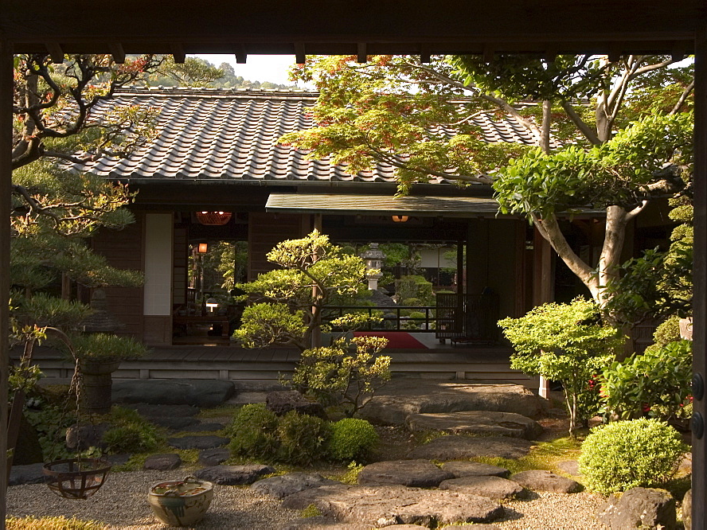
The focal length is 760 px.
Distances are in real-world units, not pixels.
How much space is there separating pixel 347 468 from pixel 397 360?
3.98 m

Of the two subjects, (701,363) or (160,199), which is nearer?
(701,363)

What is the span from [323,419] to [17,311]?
3166mm

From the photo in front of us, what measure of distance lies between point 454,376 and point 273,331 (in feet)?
11.7

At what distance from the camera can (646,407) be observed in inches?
317

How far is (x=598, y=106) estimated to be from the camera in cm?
817

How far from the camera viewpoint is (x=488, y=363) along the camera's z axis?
1102 cm

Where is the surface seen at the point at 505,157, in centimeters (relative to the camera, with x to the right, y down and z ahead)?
(191, -134, 949)

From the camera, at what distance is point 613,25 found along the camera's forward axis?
304 centimetres

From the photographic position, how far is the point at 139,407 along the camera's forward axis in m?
9.61

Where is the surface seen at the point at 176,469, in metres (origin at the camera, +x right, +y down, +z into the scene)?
(-1.67, 1.93, 7.17)

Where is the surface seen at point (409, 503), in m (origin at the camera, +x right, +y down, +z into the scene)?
(0.43, 1.84, 5.86)

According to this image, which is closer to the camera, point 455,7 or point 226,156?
point 455,7

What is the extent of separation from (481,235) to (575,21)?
11914 millimetres

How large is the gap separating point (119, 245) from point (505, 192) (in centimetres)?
766

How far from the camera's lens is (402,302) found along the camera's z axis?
20963 millimetres

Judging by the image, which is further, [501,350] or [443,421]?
[501,350]

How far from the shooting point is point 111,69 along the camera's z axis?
22.0ft

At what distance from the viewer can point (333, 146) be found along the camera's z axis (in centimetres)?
953

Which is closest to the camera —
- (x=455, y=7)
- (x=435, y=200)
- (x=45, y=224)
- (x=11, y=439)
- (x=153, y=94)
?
(x=455, y=7)

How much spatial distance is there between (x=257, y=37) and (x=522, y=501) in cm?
458

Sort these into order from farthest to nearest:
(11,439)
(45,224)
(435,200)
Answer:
(435,200) > (45,224) > (11,439)

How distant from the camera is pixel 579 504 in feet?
20.1
